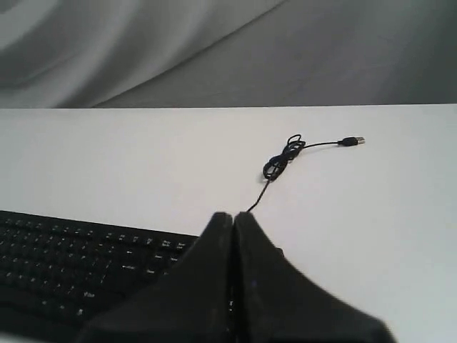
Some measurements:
**Question:** Give me the side offset to the keyboard @ (x=67, y=271), measured from the fingertips. I need it in meters. Round it.
**Answer:** 0.18m left

**Question:** Which vertical way does the arm shift, in its camera's picture, to aim straight at the keyboard @ (x=67, y=271)?
**Answer:** Down

**Question:** How deep is the keyboard @ (x=67, y=271) relative to the fingertips, in the gripper's pointing direction (meters)? Round it.
**Answer:** About 0.23m

